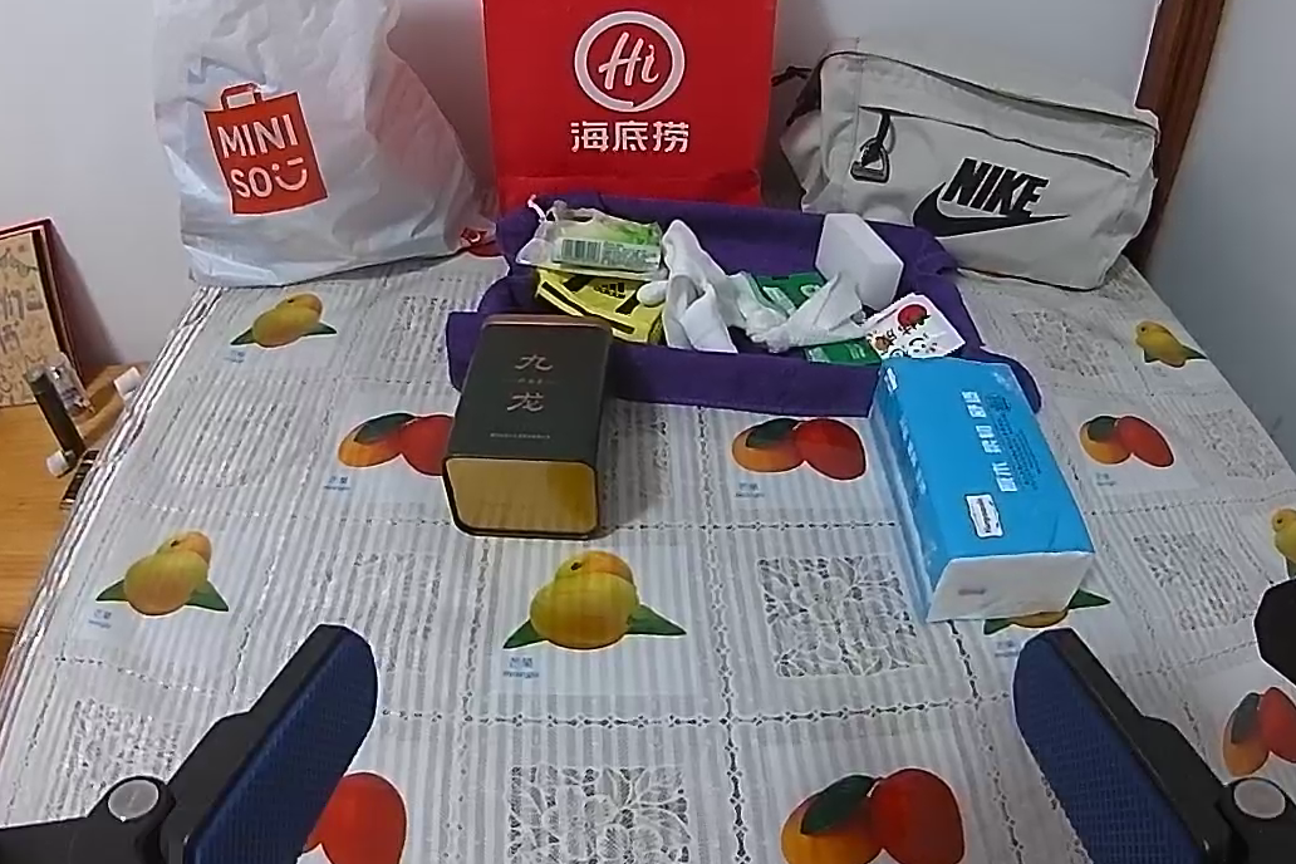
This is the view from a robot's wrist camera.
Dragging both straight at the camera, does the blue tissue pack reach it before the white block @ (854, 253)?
yes
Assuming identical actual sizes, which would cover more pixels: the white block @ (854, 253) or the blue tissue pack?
the blue tissue pack
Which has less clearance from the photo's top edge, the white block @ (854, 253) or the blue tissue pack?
the white block
